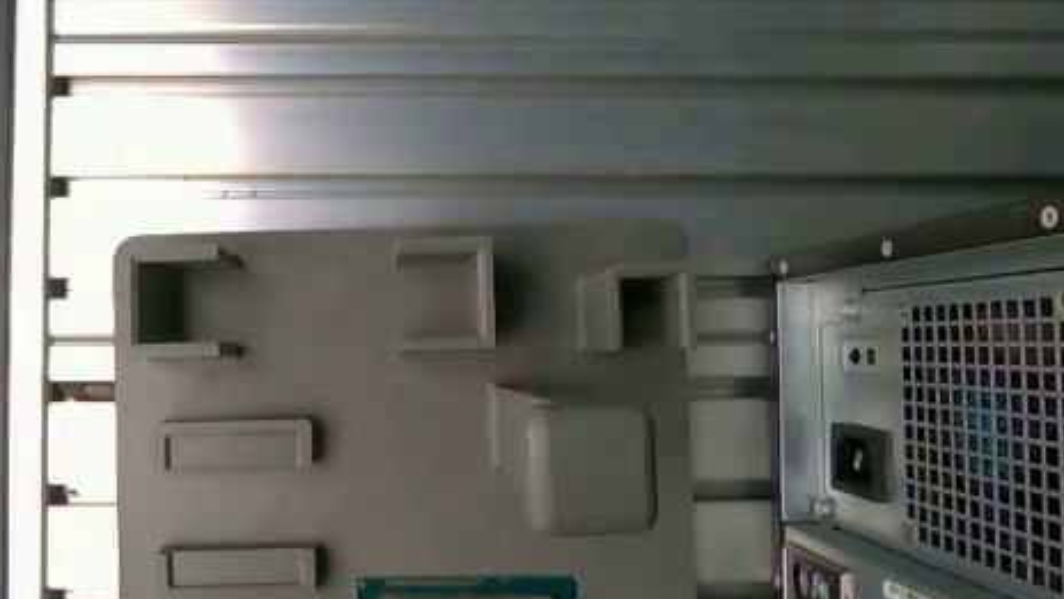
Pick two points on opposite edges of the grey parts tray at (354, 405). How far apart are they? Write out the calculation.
Real size ~ 21.4 cm
Opposite edges: (120, 482), (686, 466)
Size in pixels = sqrt((686 - 120)**2 + (482 - 466)**2) = 566 px
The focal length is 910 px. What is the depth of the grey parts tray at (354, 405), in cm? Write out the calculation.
Depth = focal length * real size / size in pixels = 910 * 21.4 / 566 = 34.4 cm
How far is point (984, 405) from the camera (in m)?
0.25
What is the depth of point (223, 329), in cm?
34.4
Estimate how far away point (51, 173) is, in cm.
35.3
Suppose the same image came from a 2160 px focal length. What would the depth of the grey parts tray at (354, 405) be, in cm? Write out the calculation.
Depth = focal length * real size / size in pixels = 2160 * 21.4 / 566 = 81.7 cm
